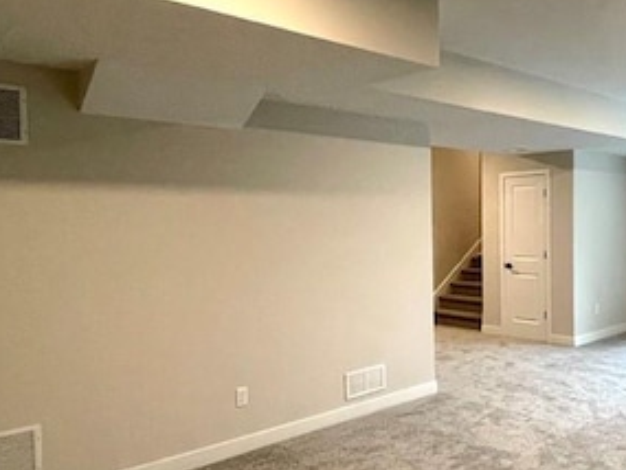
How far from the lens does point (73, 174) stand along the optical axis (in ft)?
11.7

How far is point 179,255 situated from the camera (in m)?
3.91

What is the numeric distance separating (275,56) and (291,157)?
4.64 feet

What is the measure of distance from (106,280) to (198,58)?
1.39 m

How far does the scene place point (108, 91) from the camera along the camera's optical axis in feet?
11.3

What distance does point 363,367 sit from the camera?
4738mm

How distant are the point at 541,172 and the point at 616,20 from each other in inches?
154

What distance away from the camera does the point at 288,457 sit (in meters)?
3.90

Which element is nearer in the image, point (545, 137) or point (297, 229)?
point (297, 229)

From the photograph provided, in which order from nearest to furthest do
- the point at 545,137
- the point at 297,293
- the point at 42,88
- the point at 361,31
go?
the point at 361,31, the point at 42,88, the point at 297,293, the point at 545,137

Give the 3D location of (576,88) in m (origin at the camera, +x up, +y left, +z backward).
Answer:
(1.27, -2.31, -5.09)

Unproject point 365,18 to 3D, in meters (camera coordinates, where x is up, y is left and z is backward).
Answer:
(1.00, -0.26, -2.87)

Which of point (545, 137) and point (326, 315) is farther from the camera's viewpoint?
point (545, 137)

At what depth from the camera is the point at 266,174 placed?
4.26 meters

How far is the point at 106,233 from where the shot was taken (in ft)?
12.0

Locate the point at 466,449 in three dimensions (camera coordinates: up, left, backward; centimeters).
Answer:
(-136, -99, -378)

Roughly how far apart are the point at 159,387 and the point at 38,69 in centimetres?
186

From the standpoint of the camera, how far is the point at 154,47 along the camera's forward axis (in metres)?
2.90

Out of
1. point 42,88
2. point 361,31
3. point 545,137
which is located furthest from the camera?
point 545,137

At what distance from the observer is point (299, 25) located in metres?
2.66

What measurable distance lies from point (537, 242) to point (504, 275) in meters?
0.67

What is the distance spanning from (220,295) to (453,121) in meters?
2.27

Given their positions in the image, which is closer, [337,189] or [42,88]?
[42,88]
